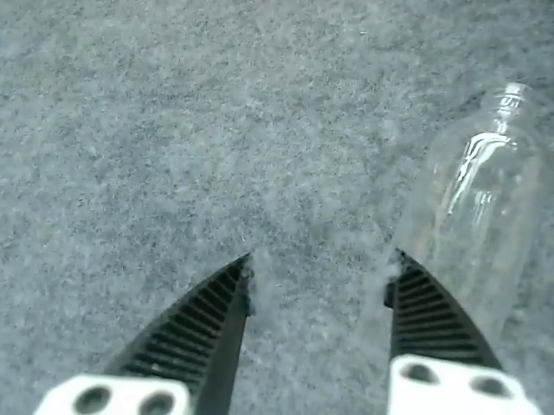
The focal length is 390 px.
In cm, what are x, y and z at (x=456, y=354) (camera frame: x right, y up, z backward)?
(3.9, -3.2, -8.4)

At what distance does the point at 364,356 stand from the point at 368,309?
0.70 inches

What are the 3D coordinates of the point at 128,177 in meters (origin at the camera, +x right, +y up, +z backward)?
(-0.075, 0.015, -0.198)

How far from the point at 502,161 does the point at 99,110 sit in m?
0.198

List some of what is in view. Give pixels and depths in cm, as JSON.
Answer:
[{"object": "bare bottle", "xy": [472, 207], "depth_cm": 14.6}]

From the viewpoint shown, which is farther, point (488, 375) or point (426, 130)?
point (426, 130)

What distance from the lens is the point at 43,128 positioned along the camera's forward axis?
8.66 inches

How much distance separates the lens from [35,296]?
18.9 cm

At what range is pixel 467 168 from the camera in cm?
15.2

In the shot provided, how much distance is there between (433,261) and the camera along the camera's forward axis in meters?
0.145

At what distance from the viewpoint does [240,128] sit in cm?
19.3

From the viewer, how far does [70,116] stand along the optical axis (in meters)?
0.218

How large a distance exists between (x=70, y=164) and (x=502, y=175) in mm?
204

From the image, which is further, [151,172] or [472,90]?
[151,172]

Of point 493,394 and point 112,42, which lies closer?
point 493,394

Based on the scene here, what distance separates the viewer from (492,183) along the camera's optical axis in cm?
14.7

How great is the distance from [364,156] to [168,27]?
0.137 metres

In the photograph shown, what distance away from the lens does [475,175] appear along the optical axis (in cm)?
14.9
